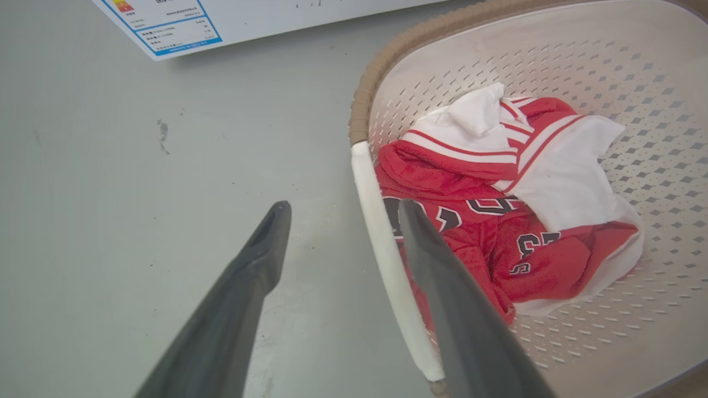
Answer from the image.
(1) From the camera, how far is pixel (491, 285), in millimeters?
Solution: Around 250mm.
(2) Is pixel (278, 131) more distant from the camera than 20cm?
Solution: yes
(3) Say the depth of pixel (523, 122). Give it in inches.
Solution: The depth is 10.3in.
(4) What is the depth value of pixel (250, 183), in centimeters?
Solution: Roughly 31.0cm.
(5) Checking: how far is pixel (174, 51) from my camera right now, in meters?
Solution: The depth is 0.279m.
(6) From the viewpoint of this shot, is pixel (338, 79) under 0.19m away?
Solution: no
